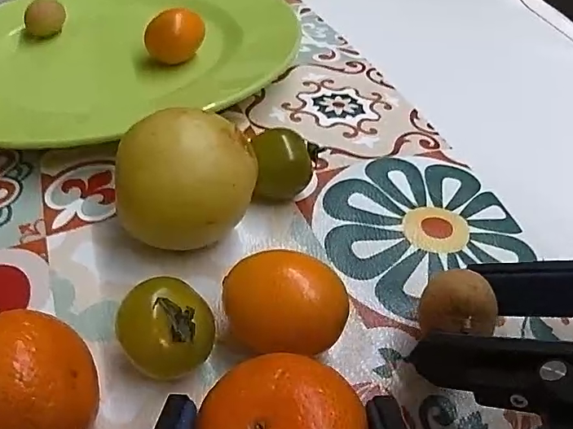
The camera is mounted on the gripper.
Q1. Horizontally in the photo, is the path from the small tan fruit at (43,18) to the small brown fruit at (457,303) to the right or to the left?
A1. right

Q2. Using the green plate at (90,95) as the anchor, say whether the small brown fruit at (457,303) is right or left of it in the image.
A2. right

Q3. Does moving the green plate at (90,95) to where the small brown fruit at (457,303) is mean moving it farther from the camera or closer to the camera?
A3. closer

